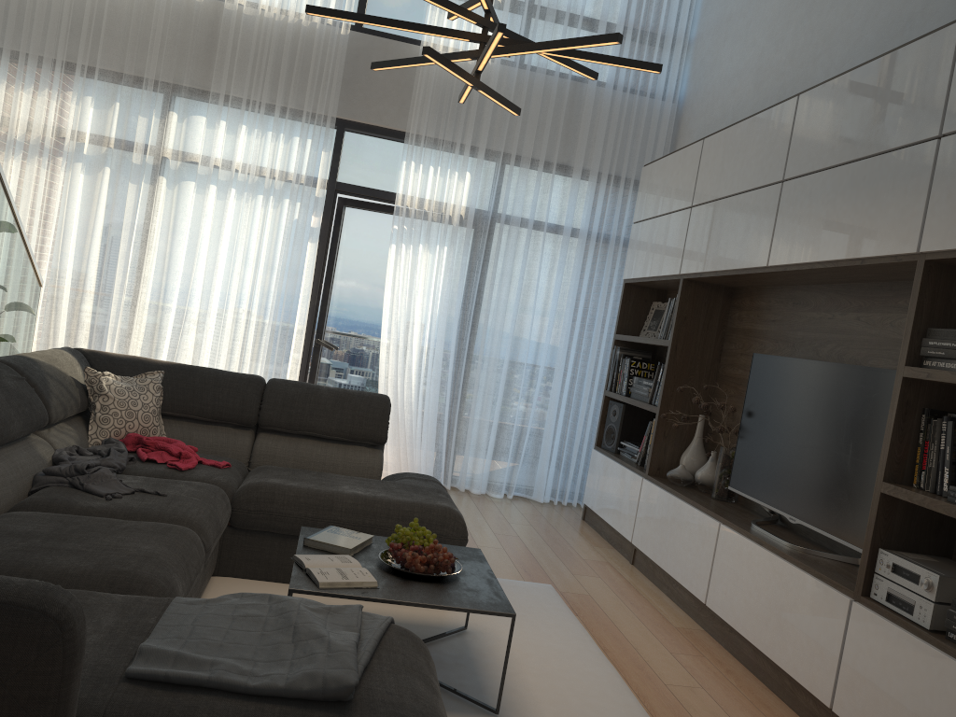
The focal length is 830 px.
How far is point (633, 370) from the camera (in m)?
5.55
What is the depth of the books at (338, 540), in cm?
299.1
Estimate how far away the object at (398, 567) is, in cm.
287.1
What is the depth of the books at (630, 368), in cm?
566.7
